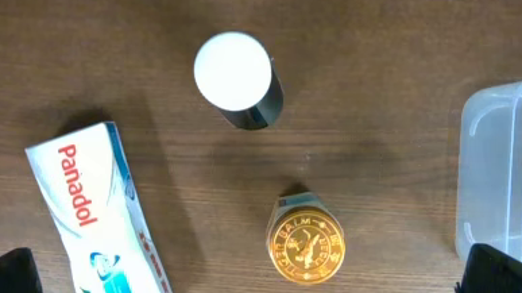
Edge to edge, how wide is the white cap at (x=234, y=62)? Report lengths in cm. 3.0 centimetres.
